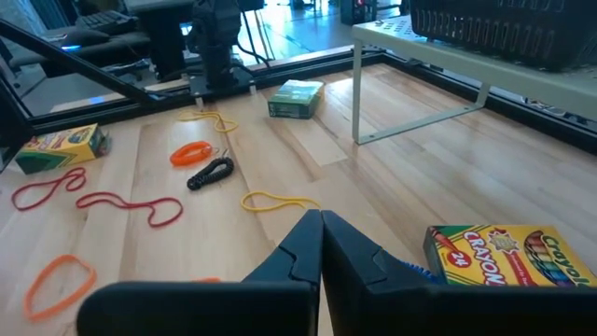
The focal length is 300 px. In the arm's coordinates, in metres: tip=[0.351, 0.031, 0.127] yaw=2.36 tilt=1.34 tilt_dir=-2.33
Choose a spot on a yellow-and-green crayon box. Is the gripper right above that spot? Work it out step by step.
Yellow-and-green crayon box: at (508, 257)
Spot straight below the gripper: below the image
Offset right in the image ≈ 0.134 m
Offset up in the image ≈ 0.067 m
Image right, in the arm's axes = (cos(yaw), sin(yaw)) = (cos(2.36), sin(2.36)) = (-0.710, 0.704)
Image up, in the arm's axes = (-sin(yaw), cos(yaw)) = (-0.704, -0.710)
Move = offset right · image right + offset up · image up = 0.134 · (-0.710, 0.704) + 0.067 · (-0.704, -0.710) = (-0.142, 0.047) m
Target = tip + move = (0.351, 0.031) + (-0.142, 0.047) = (0.209, 0.078) m
Length of the move = √((-0.142)² + 0.047²) = 0.150 m
Lined up (within 0.02 m)? 0.150 ≥ 0.02, so no
